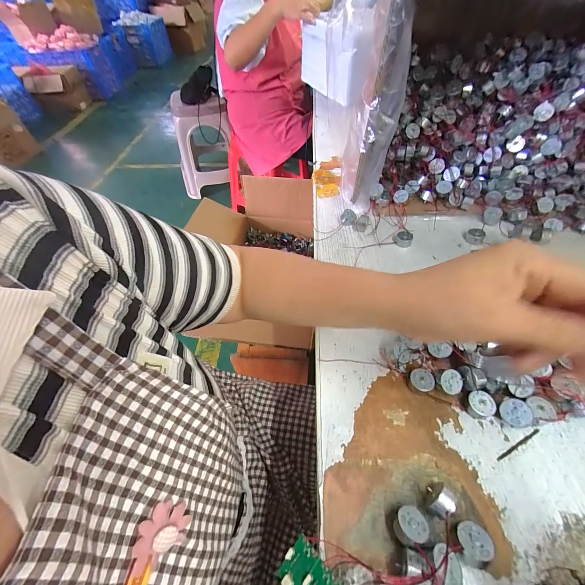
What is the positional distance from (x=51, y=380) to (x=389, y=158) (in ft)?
1.66

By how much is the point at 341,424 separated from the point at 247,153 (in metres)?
1.33

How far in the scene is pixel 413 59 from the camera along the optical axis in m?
0.43

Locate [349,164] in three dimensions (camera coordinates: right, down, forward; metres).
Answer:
(0.086, -0.195, 0.410)

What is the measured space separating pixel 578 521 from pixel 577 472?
3.7 cm

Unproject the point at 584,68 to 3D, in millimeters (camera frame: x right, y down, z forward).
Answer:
(441, -338, 406)

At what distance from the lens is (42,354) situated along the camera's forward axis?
0.468ft

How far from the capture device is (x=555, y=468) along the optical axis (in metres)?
0.23

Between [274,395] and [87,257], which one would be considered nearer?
[87,257]

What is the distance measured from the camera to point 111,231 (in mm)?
183

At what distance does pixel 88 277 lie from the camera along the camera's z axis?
16.6 centimetres

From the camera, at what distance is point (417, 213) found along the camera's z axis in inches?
17.52

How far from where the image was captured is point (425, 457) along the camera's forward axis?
0.24 meters

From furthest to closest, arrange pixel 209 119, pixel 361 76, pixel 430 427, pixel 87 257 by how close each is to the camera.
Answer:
pixel 209 119 > pixel 361 76 > pixel 430 427 > pixel 87 257

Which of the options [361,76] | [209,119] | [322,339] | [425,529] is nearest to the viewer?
[425,529]

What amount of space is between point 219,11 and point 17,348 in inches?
48.45

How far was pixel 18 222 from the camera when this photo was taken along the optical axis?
0.14 m

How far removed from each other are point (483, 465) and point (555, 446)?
7.0 centimetres

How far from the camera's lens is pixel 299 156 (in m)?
1.19

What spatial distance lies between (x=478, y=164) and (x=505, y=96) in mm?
96

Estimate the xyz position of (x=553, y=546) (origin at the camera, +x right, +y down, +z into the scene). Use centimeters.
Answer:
(19.8, 19.4, 20.5)

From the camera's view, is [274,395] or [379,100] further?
[274,395]
